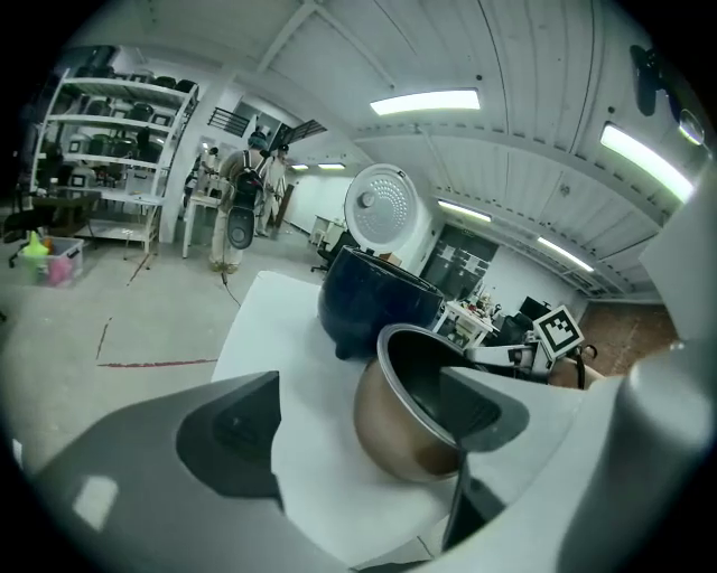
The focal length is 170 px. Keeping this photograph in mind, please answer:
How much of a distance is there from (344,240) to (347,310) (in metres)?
3.161

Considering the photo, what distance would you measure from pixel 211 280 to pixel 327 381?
1967 mm

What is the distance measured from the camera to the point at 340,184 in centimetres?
427.5

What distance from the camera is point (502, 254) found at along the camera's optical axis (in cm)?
369.6

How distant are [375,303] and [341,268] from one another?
0.337 feet

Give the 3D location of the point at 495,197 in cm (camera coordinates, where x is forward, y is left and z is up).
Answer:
(249.0, -256.3, 174.5)

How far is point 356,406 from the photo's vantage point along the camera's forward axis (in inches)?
8.01

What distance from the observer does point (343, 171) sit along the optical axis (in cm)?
422.2

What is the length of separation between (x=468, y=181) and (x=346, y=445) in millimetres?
3820

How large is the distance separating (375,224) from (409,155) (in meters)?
3.272

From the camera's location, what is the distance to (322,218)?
13.976 feet

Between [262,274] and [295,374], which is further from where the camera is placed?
[262,274]

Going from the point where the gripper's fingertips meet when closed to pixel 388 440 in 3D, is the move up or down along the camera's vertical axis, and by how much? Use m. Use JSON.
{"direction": "down", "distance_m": 0.105}

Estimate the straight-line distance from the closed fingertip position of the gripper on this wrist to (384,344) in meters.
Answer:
0.087

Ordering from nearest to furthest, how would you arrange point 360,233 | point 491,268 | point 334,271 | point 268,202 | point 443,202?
point 334,271, point 360,233, point 268,202, point 443,202, point 491,268

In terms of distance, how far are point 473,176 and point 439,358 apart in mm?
3417

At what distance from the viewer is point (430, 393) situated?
0.913 feet

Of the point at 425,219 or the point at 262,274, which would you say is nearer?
the point at 262,274

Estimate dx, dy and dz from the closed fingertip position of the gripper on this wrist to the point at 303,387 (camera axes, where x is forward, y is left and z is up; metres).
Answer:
(0.131, 0.100, -0.105)

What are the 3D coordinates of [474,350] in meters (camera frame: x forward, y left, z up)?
(0.236, -0.184, -0.101)

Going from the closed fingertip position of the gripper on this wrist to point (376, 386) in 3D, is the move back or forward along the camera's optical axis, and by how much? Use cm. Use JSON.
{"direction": "forward", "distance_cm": 6.3}

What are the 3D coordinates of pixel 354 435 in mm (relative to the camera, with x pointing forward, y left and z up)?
(198, 9, -211)

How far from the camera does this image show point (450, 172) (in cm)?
257.8

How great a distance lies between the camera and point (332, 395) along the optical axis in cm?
25.1

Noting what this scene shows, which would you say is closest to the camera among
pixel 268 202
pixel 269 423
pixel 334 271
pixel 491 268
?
pixel 269 423

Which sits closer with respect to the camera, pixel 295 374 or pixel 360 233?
pixel 295 374

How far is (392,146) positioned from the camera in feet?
8.374
